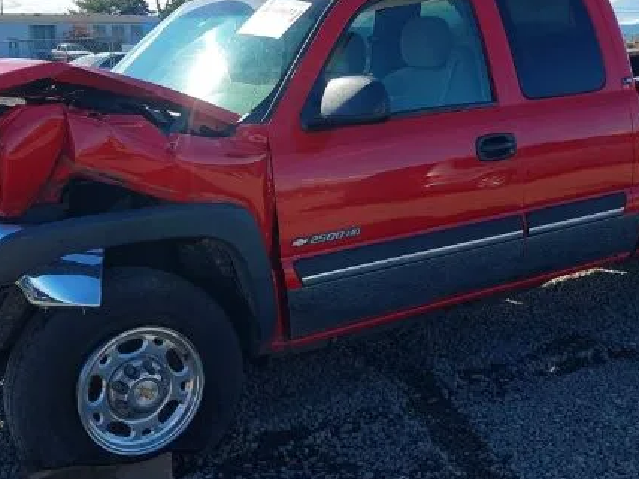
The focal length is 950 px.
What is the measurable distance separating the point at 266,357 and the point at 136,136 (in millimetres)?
1356

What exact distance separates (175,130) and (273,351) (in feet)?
3.25

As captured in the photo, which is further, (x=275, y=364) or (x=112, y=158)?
(x=275, y=364)

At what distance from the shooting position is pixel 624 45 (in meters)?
4.88

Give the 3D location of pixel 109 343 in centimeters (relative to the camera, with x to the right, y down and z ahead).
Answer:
(-76, 38, 349)

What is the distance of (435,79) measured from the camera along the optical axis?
425 centimetres

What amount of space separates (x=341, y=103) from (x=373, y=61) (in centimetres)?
62

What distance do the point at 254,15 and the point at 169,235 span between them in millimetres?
1331

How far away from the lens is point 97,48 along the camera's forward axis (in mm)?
53479

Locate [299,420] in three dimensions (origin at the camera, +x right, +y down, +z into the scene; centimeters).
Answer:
(-9, 79, 423)

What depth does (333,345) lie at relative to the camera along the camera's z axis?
180 inches

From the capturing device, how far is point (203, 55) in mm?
4384

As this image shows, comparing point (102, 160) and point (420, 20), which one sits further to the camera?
point (420, 20)

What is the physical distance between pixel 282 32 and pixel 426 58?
678 mm

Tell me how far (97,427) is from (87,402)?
0.40 ft

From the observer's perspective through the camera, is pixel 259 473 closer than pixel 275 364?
Yes

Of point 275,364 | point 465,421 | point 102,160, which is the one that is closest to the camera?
point 102,160

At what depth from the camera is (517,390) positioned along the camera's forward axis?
447 cm

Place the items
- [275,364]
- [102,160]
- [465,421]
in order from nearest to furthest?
[102,160]
[465,421]
[275,364]

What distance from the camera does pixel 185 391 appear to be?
12.2 ft

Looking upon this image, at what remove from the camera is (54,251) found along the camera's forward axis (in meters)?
3.32

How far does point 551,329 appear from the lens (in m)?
5.33

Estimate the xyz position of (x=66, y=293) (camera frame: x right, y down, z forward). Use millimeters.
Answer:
(-858, 181, 3284)
